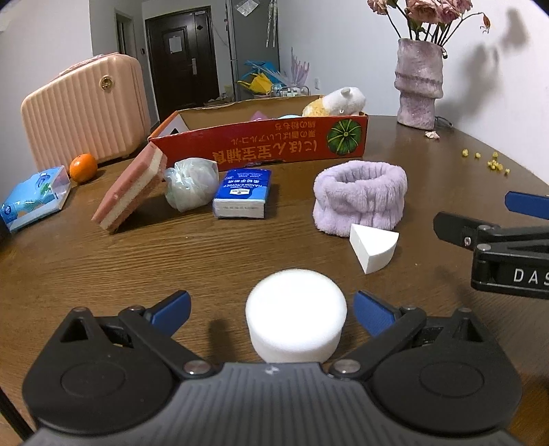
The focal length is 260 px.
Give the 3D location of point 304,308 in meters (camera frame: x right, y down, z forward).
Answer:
(0.016, 0.042, 0.131)

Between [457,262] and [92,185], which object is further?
[92,185]

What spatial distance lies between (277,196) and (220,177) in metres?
0.10

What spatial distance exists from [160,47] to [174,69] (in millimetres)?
547

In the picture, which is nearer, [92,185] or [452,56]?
[92,185]

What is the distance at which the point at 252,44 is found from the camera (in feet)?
7.80

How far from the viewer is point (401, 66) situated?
494 mm

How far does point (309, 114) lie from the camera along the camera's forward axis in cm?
39.0

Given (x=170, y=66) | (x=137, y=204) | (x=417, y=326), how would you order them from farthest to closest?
(x=170, y=66), (x=137, y=204), (x=417, y=326)

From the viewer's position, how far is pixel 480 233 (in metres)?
0.10

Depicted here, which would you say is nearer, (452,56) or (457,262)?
(457,262)

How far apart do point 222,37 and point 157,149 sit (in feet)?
15.39

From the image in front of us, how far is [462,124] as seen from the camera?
1.947 ft

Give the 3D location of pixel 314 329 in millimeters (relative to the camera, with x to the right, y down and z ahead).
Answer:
(21, 50, 122)

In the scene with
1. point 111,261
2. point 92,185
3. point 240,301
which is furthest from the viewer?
point 92,185

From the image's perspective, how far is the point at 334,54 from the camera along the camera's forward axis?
1315 mm

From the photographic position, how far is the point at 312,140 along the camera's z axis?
1.178 feet

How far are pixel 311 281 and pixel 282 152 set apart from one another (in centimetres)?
26.6

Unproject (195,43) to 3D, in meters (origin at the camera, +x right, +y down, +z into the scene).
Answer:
(-1.374, -3.274, 3.497)

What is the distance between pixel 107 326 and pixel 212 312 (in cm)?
10.3

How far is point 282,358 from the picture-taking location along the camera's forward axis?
12.5cm

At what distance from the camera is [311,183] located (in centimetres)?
32.5

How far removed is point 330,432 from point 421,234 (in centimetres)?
24.1
